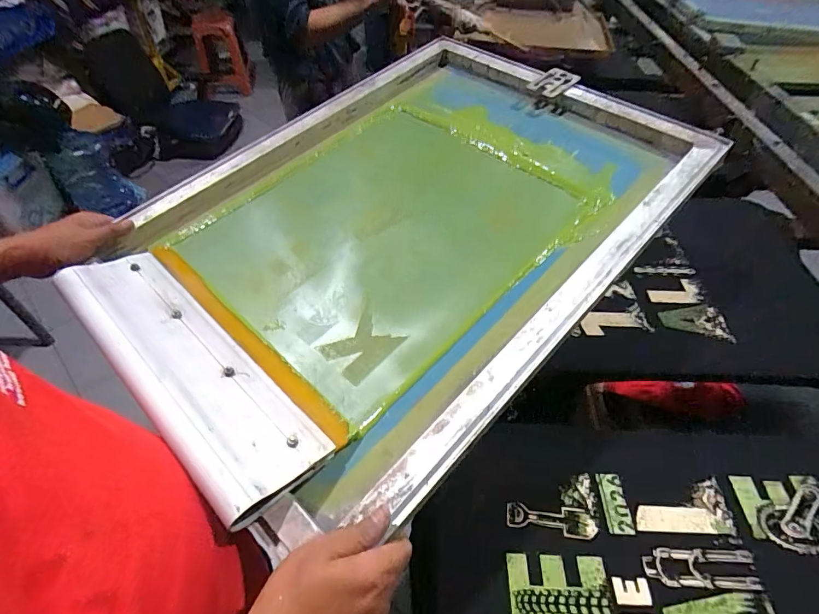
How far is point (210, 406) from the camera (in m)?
0.41
